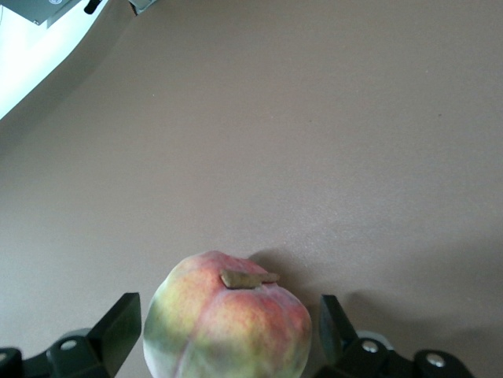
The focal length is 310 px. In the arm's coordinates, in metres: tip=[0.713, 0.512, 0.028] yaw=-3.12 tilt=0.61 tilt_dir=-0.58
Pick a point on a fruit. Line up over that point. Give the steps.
Fruit: pixel (210, 330)
Where the gripper would land: (233, 301)
Error right in the image ≈ 0.015 m (as if seen from straight overhead; perspective puts the point's pixel left of the landing spot)
Error up in the image ≈ -0.005 m
Image right, in the arm's axes = (cos(yaw), sin(yaw)) = (cos(-3.12), sin(-3.12)) = (-1.000, -0.022)
Image up, in the arm's axes = (-sin(yaw), cos(yaw)) = (0.022, -1.000)
Move = error right × image right + error up × image up = 0.015 × (-1.000, -0.022) + (-0.005) × (0.022, -1.000) = (-0.015, 0.005) m
New position = tip + move = (0.713, 0.512) + (-0.015, 0.005) = (0.698, 0.517) m
Distance to move = √((-0.015)² + 0.005²) = 0.016 m
Lined up already (within 0.02 m)? 0.016 < 0.02, so yes
